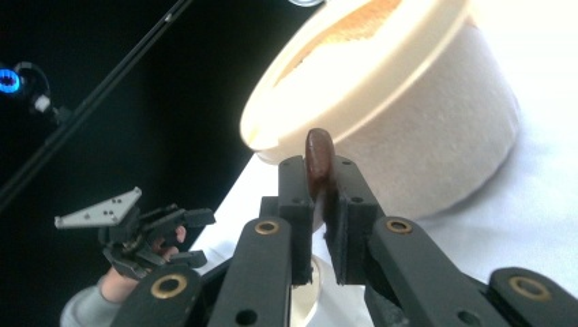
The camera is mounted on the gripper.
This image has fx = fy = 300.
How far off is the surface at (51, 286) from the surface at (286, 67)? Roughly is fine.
117 cm
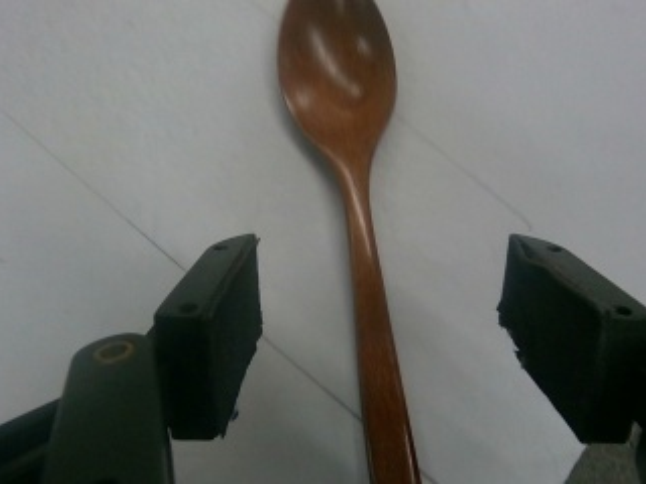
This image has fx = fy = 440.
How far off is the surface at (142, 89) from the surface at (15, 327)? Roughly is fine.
9 cm
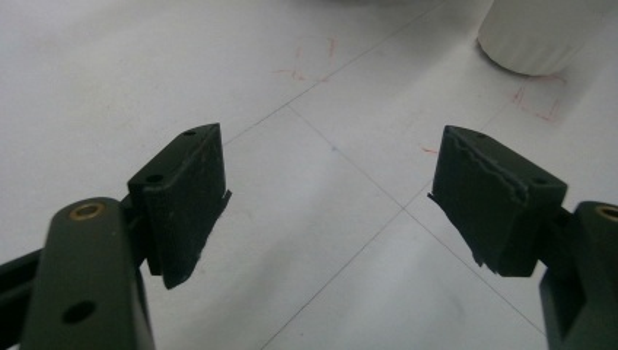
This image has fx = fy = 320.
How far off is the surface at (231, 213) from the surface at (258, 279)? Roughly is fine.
4 cm
